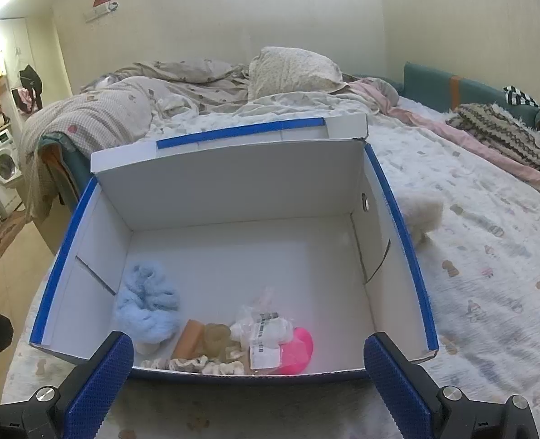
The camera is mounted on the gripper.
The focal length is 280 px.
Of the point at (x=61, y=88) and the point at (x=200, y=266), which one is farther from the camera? the point at (x=61, y=88)
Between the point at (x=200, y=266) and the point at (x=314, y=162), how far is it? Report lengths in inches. ~7.4in
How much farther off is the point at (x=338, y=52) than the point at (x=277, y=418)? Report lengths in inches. ~52.4in
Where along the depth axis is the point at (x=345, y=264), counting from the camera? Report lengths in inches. ~12.9in
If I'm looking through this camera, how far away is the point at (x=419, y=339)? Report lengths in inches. ~6.7in
